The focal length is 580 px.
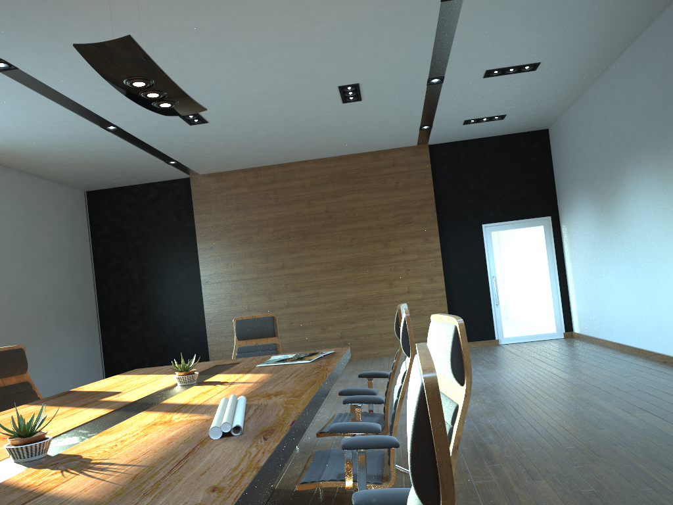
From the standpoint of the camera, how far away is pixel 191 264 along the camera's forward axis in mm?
10929

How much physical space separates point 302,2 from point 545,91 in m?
4.54

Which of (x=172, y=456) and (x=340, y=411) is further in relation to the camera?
(x=340, y=411)

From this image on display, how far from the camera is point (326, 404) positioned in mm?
6560

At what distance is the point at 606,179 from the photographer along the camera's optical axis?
313 inches

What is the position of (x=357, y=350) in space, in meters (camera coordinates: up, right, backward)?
(-1.29, 0.39, -10.51)

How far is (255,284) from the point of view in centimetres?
1070

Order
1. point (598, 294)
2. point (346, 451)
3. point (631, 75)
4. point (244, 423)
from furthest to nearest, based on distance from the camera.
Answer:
point (598, 294) → point (631, 75) → point (346, 451) → point (244, 423)

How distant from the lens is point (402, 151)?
10.5 m

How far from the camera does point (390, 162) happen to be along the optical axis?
34.4 feet

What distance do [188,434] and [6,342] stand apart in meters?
7.69

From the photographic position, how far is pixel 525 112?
9127 mm

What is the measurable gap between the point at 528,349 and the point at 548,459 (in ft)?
18.9

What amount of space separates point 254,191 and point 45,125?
407cm

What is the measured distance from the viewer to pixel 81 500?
1.43 m

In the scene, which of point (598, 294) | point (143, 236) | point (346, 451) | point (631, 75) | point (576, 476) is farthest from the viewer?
point (143, 236)

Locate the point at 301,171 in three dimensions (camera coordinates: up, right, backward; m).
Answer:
(1.98, -0.64, -10.65)

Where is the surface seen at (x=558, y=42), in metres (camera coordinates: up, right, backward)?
(2.62, 2.45, -6.44)

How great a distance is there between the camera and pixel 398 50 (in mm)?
6160

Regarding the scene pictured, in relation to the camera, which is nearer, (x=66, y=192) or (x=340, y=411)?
(x=340, y=411)

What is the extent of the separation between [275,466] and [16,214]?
8.87 meters

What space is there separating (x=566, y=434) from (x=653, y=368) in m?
2.88
